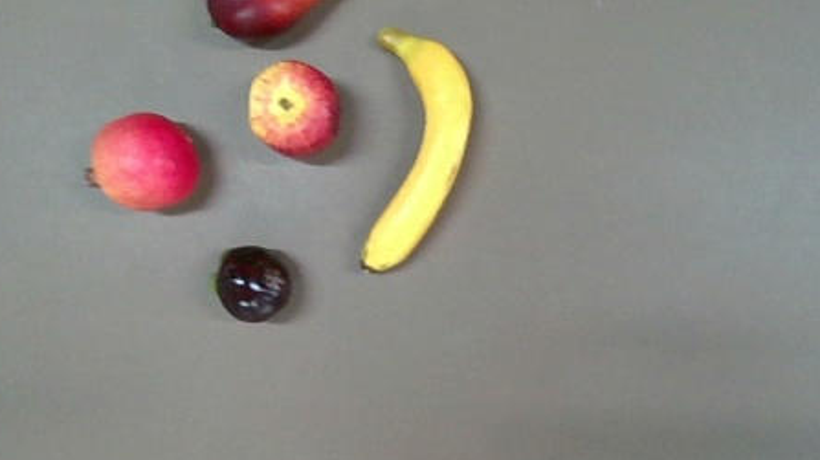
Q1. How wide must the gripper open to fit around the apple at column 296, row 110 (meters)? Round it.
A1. 0.07 m

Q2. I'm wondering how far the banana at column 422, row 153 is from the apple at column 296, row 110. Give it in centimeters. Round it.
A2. 10 cm

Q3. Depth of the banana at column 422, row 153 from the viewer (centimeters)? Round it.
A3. 55 cm

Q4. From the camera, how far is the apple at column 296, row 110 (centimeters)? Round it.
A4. 52 cm

